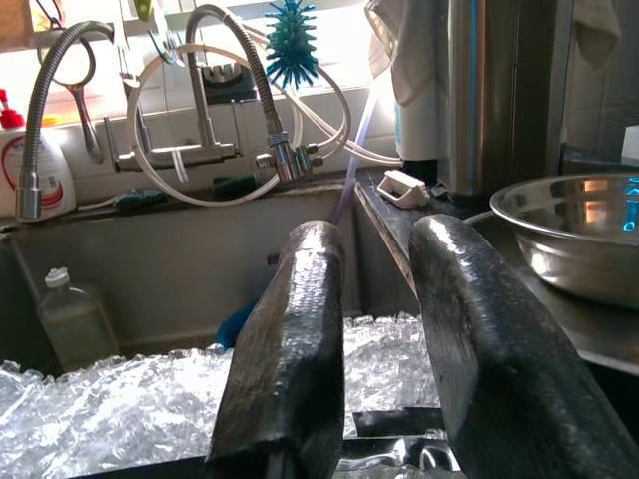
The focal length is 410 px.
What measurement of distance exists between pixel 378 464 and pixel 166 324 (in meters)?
0.589

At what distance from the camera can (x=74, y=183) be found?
637mm

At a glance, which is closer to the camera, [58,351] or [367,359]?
[367,359]

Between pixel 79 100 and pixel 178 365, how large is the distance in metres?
0.578

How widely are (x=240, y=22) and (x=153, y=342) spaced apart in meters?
0.497

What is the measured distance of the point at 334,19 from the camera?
1.937 ft

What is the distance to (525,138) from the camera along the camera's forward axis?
1.253ft

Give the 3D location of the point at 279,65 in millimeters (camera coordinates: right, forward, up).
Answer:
(-41, 424, 179)

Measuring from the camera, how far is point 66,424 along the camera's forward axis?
15.9cm

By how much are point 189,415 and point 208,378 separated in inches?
0.76

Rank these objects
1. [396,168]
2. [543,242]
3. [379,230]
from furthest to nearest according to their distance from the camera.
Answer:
[396,168] > [379,230] > [543,242]

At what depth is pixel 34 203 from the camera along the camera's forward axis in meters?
0.429

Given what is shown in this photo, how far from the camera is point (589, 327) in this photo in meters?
0.202

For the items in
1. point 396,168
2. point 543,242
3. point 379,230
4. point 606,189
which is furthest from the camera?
point 396,168

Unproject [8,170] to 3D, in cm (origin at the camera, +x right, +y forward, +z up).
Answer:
(-44.0, 56.6, 9.1)

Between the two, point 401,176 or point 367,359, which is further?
point 401,176

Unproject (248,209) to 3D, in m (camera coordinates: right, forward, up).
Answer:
(-0.105, 0.600, 0.038)

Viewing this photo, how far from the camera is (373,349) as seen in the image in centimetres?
17.4

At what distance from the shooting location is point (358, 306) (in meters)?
0.634

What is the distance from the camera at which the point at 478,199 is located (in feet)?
1.316

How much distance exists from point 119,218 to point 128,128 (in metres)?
0.132

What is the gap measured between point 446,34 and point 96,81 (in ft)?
1.686

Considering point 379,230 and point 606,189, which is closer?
point 606,189
